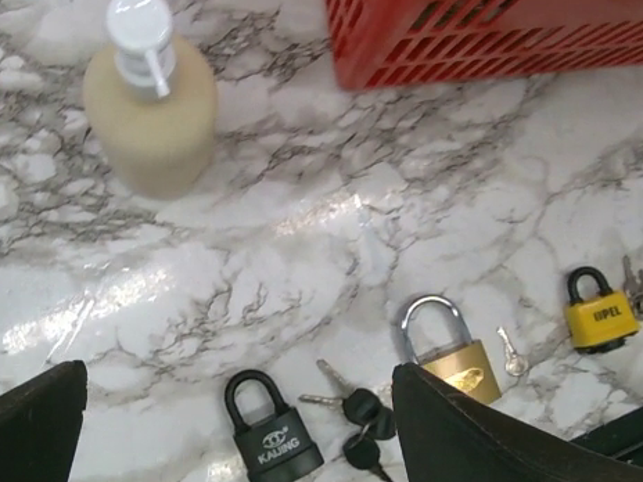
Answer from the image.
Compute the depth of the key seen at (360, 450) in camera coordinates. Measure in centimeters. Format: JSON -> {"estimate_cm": 42}
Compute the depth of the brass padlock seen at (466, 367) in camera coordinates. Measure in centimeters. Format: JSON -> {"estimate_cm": 43}
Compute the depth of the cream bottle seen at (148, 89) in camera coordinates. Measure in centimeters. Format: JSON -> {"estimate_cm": 27}
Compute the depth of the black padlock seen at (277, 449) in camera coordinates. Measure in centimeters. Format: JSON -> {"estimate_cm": 40}
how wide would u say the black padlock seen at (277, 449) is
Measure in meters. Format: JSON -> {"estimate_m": 0.05}
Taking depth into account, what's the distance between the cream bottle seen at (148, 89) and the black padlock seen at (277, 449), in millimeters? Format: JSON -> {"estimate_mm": 257}
